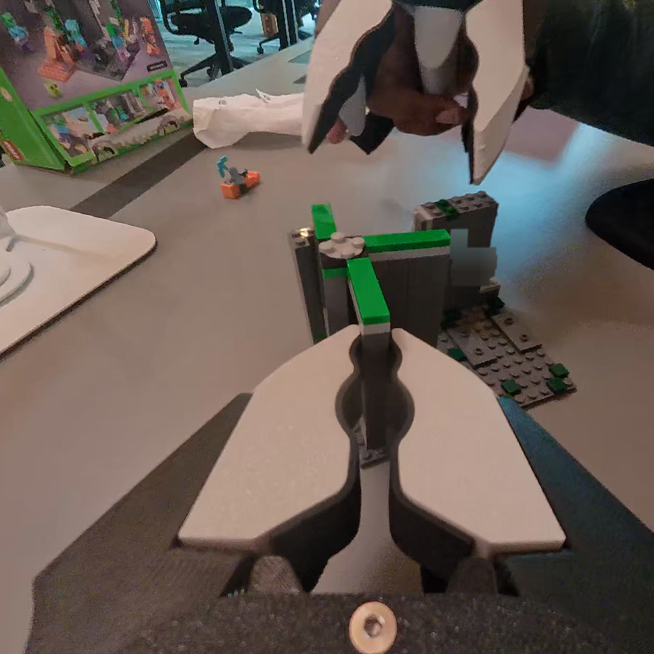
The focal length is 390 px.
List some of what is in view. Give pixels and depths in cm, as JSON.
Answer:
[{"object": "green set box", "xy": [66, 46], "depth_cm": 45.4}, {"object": "baseplate", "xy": [513, 368], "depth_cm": 21.3}]

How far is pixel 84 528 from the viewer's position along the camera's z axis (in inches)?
7.09

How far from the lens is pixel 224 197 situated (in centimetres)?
41.3

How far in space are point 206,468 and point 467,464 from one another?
0.165 feet

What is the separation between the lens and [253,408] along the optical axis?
91 mm

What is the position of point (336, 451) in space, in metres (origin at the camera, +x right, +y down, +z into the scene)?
(0.002, 0.026, 0.077)

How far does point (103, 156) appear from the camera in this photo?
1.629ft

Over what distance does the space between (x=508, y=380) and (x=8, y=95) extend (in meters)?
0.517

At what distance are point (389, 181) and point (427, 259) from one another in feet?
0.995

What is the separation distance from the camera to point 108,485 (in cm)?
19.5

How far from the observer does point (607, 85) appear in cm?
29.0

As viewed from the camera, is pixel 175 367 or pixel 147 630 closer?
pixel 147 630

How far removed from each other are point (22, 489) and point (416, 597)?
21.7 cm

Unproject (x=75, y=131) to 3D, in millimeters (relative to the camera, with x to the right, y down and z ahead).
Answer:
(-256, -200, 470)

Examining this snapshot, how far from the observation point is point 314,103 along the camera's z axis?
20.7 cm

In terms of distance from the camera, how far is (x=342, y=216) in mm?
369
